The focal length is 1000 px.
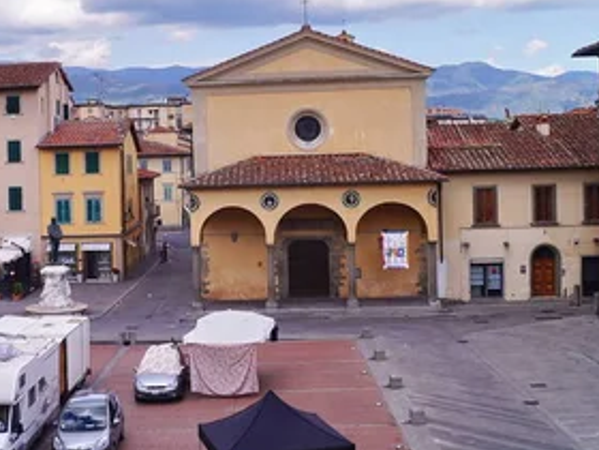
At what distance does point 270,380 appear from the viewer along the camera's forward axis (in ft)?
98.5

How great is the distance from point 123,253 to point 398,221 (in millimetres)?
15637

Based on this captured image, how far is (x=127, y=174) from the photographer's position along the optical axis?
54.5 meters

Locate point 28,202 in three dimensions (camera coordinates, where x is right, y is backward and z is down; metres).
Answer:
(-14.09, -51.08, -1.13)

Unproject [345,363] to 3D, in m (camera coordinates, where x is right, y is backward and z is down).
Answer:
(1.41, -32.44, 4.35)

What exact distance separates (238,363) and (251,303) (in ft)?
56.7

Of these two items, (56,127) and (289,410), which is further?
(56,127)

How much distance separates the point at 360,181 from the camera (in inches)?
1672

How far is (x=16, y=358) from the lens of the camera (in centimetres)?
2138

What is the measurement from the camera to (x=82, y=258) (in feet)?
170

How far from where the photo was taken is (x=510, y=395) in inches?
1109

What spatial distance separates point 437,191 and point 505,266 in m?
4.74

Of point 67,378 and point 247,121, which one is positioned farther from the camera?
point 247,121

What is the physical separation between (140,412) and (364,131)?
75.1 feet

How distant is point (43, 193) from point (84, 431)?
3179cm

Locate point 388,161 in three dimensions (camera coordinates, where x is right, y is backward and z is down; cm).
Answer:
(385, -4477, -279)

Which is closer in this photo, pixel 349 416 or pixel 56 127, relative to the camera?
pixel 349 416

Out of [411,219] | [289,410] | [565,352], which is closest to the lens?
[289,410]

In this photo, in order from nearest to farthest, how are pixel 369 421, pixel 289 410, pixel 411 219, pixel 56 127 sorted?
pixel 289 410
pixel 369 421
pixel 411 219
pixel 56 127

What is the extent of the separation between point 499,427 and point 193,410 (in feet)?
24.9

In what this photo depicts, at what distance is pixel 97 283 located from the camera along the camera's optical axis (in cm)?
5125

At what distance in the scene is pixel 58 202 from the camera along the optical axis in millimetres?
51216

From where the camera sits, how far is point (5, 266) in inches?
1958
